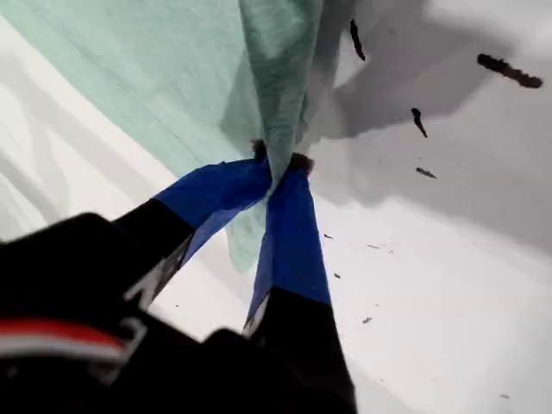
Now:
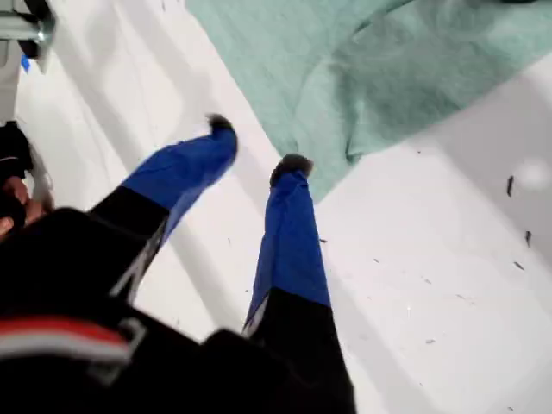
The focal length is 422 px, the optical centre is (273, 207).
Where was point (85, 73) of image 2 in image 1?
out of view
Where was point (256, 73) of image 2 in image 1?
[71, 63]
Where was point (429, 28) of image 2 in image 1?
out of view
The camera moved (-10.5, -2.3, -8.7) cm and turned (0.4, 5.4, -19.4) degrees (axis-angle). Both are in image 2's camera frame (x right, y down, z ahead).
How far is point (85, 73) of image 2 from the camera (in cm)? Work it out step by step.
Same point in image 1: out of view, so can't triangulate
Depth ≈ 61.1 cm
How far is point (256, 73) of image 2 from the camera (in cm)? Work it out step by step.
Same point in image 1: (71, 63)
Lens distortion: small
Corrected for the turn = (71, 63) rotated by (-0.4, -5.4, 19.4) degrees = (84, -8)
Shift in x = 84 − 256 = -172 px
Pixels from centre = 84 − 273 = -189 px
Depth = (focal length × move right − pixels from centre × move ahead) ÷ shift = (422 × (-10.5) − (-189) × (-8.7)) ÷ (-172) = (-4431 − 1644.3) ÷ (-172) = -6075.3 ÷ (-172) = 35.3 cm
